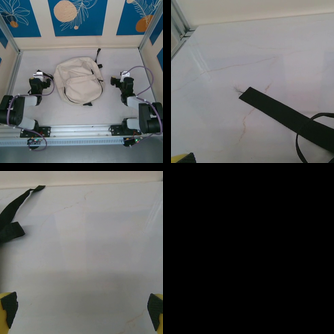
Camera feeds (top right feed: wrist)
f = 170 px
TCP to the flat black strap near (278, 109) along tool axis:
118 millimetres
